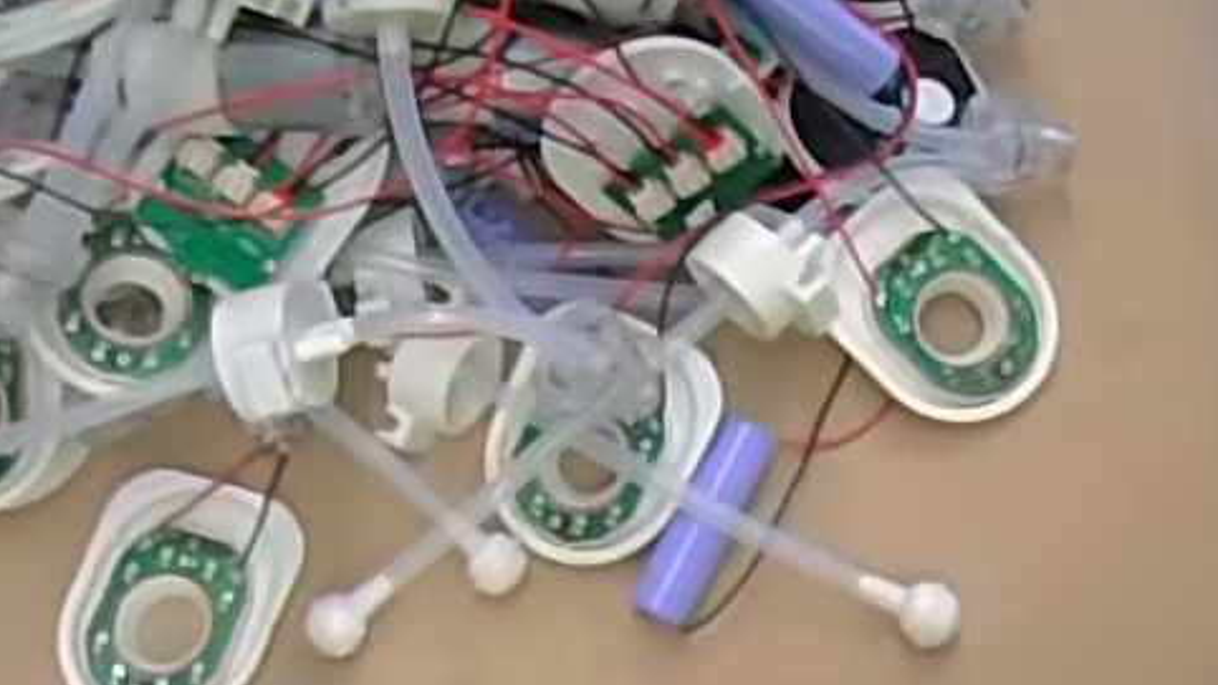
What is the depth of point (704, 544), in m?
0.346
